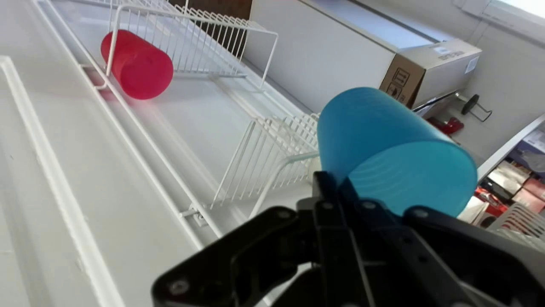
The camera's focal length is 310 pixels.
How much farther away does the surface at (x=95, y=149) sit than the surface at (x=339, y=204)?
The additional distance from the camera to the surface at (x=95, y=149), beyond the surface at (x=339, y=204), is 20.8 cm.
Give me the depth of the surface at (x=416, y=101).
The image puts the surface at (x=416, y=101) at a depth of 100.2 cm.
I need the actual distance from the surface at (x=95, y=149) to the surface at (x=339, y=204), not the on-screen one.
The distance of the surface at (x=95, y=149) from the surface at (x=339, y=204) is about 30.5 cm.
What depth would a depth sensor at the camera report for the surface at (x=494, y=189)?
Along the camera's viewing axis, the surface at (x=494, y=189) is 96.5 cm out.
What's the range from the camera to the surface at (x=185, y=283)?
The range from the camera to the surface at (x=185, y=283) is 8.5 cm.
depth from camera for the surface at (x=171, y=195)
The camera sees the surface at (x=171, y=195) at a depth of 32.3 cm.
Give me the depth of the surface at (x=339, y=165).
Along the camera's viewing axis, the surface at (x=339, y=165) is 16.0 cm out.
